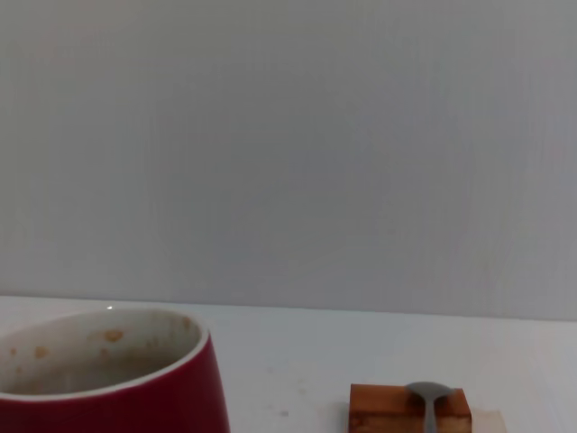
**Which is the more distant of the spot at pixel (327, 397) and the spot at pixel (15, 355)?
[1] the spot at pixel (15, 355)
[2] the spot at pixel (327, 397)**
2

**Camera-to-spot at pixel (417, 378) range?
[1] 349 mm
[2] 171 mm**
1

**What is the distance between the camera and the spot at pixel (45, 143)?
[1] 111 mm
[2] 976 mm
[3] 473 mm
[4] 229 mm**
3

**Work out how far the spot at pixel (45, 143) is from the spot at pixel (307, 309).
[1] 266 mm
[2] 122 mm**
1

**Depth-wise, which is further back, the spot at pixel (110, 416) or the spot at pixel (307, 309)?
[1] the spot at pixel (110, 416)
[2] the spot at pixel (307, 309)**
2

**what is distance of the spot at pixel (223, 211) to the camera
[1] 1007 mm
[2] 2203 mm
[3] 210 mm
[4] 460 mm**
4

**How far from the spot at pixel (327, 397) is the spot at pixel (110, 416)?
[1] 336 mm
[2] 65 mm
[3] 194 mm
[4] 112 mm**
3

